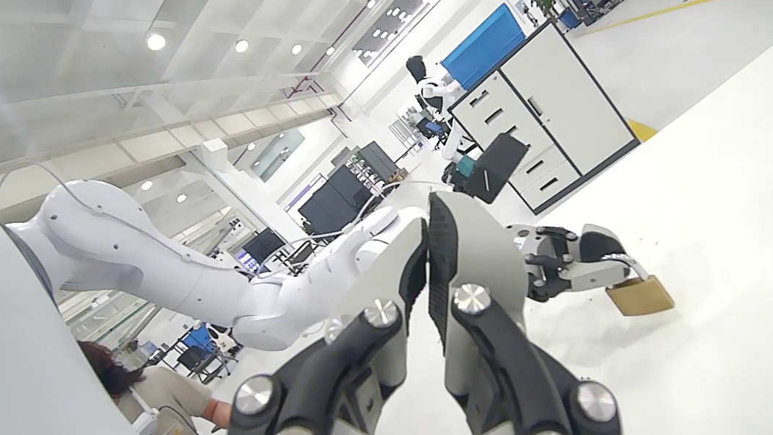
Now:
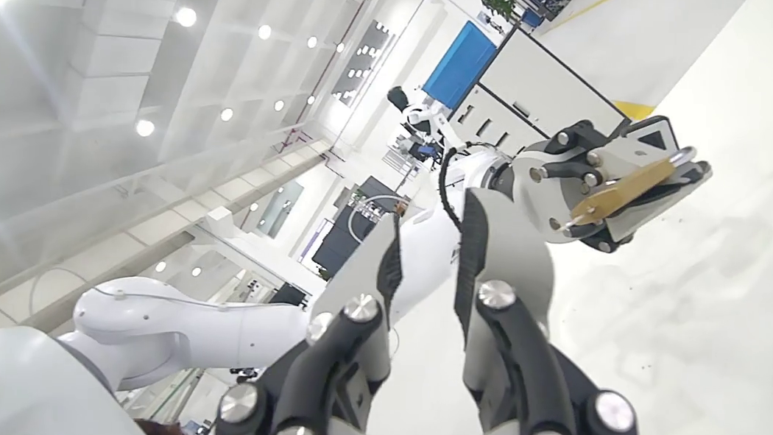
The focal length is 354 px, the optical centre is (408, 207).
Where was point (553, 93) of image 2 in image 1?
[571, 98]
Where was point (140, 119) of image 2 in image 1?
[153, 32]
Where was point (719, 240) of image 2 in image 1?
[682, 266]
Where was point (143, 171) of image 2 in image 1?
[146, 86]
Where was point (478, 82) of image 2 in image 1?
[498, 68]
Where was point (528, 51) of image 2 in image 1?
[556, 49]
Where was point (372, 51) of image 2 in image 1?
[403, 15]
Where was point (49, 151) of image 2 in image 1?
[54, 45]
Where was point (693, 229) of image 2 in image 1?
[661, 251]
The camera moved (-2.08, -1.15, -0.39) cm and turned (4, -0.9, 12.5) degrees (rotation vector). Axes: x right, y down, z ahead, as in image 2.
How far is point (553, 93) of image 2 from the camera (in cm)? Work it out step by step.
In image 1: (571, 98)
Lens distortion: small
Corrected for the turn = (571, 98) rotated by (-4, 0.9, -12.5) degrees = (550, 91)
Shift in x = 550 - 553 = -3 px, too small to triangulate
Estimated depth ~ 167.1 cm
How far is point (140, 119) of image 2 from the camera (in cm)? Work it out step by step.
In image 1: (153, 32)
Lens distortion: too large to triangulate
Estimated depth ~ 367.2 cm
